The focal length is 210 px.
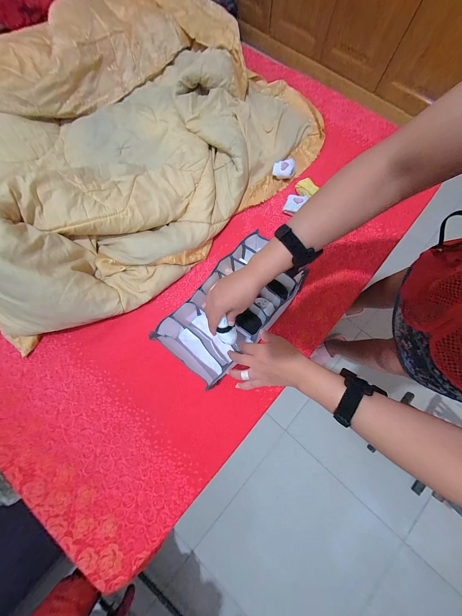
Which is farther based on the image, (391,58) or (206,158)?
(391,58)

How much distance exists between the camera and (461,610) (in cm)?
81.5

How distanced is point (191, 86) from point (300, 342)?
88.2cm

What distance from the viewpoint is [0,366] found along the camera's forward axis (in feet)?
1.872

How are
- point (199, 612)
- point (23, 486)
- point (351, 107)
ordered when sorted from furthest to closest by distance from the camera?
point (199, 612), point (351, 107), point (23, 486)

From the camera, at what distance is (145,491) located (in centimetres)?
48.2

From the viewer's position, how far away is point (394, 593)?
0.907m

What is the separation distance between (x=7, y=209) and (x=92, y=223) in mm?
150

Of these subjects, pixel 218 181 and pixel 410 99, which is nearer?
pixel 218 181

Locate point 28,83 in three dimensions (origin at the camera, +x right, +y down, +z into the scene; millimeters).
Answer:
(-689, -764, 708)

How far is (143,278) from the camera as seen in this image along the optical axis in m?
0.569

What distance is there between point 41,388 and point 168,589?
102.9cm

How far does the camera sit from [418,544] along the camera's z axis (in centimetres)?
92.5

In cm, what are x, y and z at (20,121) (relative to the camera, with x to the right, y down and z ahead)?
(-69.8, -61.7, 69.0)

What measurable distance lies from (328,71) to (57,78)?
1.601m

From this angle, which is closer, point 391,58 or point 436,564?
point 436,564

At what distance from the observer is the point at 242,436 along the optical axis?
19.92 inches

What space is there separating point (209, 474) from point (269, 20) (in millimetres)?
2928

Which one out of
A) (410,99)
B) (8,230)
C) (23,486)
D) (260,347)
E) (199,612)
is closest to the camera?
(260,347)

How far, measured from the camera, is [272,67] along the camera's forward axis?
0.845 m

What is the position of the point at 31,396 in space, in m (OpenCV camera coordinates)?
(-0.526, 0.234, 0.550)

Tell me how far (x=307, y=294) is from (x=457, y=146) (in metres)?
0.393

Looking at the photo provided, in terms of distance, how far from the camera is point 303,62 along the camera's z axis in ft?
4.598
